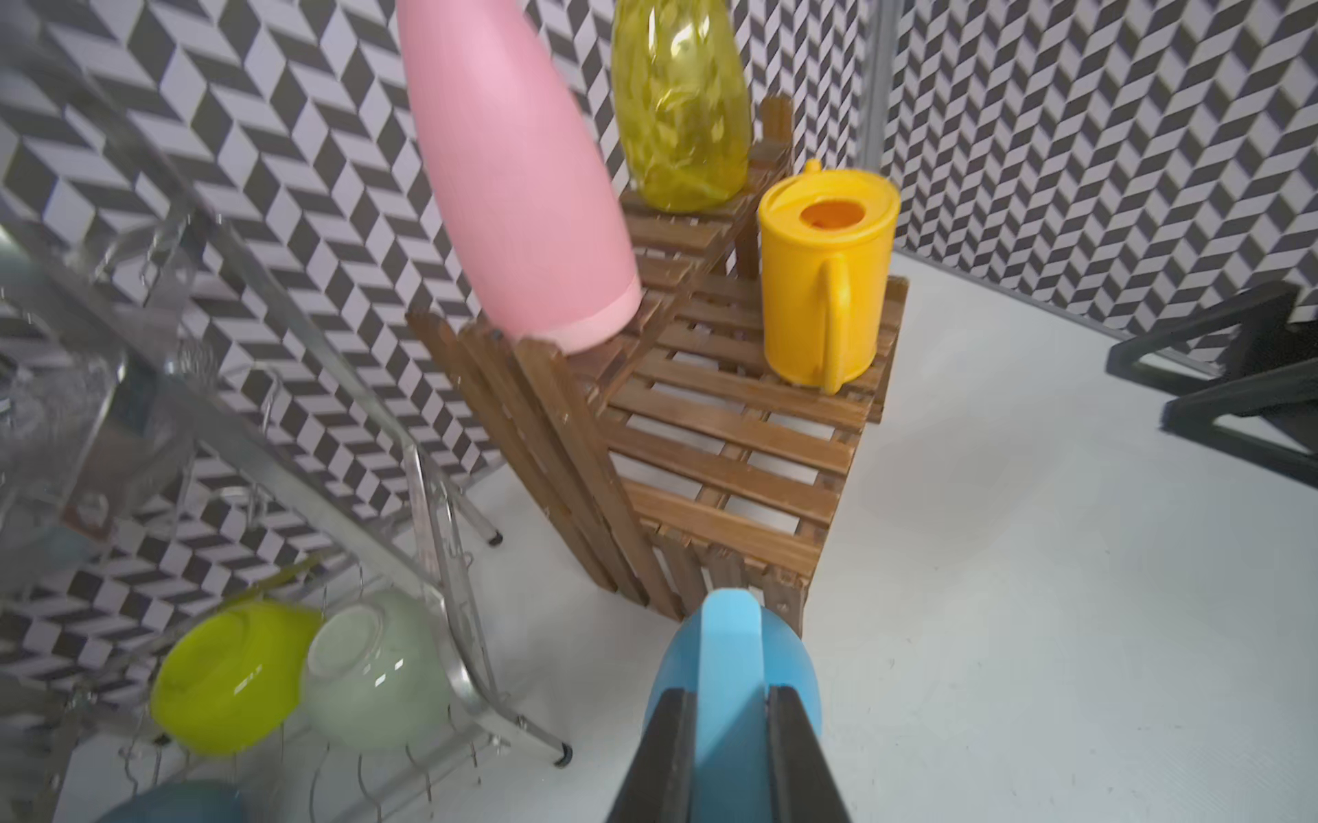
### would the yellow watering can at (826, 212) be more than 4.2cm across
yes

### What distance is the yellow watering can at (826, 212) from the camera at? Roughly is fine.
0.31m

